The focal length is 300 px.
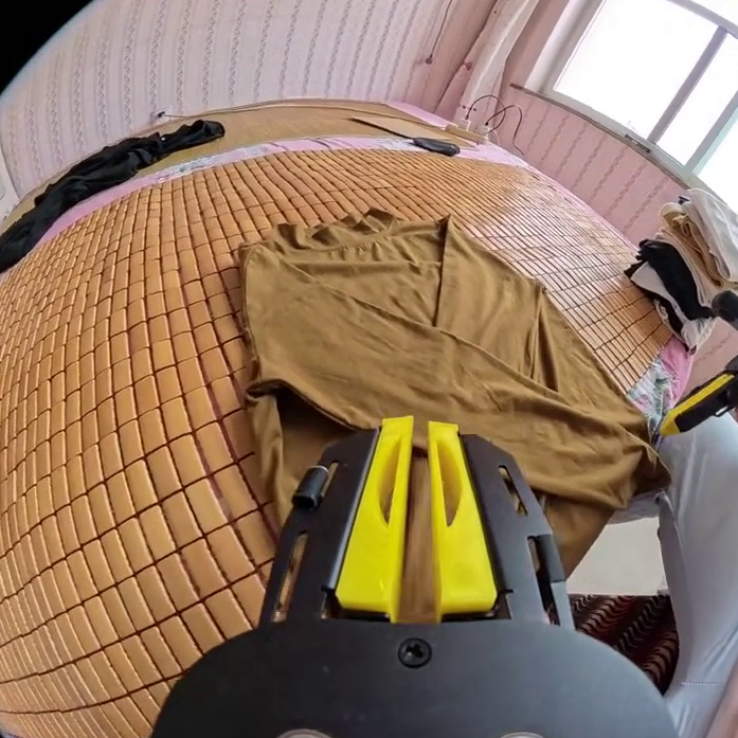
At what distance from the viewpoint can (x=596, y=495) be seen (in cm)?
24.2

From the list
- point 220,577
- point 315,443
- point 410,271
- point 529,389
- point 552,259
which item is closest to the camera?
point 220,577

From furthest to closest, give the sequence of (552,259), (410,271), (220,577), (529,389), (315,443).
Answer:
(552,259) → (410,271) → (529,389) → (315,443) → (220,577)

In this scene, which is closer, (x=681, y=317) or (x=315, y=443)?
(x=315, y=443)

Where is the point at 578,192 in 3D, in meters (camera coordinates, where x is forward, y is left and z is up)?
(1.339, -1.161, 1.125)

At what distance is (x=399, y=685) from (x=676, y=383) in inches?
29.26

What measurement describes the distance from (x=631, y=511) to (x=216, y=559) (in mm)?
628

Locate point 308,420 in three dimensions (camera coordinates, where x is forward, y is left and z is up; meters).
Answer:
(0.260, 0.054, -0.044)

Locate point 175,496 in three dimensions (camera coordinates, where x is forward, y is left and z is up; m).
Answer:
(0.205, 0.163, -0.094)

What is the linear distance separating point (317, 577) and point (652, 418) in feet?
1.818

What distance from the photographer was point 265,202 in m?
0.490

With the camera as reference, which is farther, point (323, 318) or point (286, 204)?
point (286, 204)

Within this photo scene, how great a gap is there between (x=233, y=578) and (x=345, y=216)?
511 mm

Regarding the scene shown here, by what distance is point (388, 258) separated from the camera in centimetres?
43.1

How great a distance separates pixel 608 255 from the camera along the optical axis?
26.05 inches

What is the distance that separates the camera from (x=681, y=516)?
231 millimetres

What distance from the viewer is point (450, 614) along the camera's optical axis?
0.163 ft

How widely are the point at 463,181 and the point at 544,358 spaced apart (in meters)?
0.614

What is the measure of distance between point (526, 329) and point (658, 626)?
1.618ft

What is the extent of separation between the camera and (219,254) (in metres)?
0.390

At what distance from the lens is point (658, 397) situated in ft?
1.208

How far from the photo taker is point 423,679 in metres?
0.032
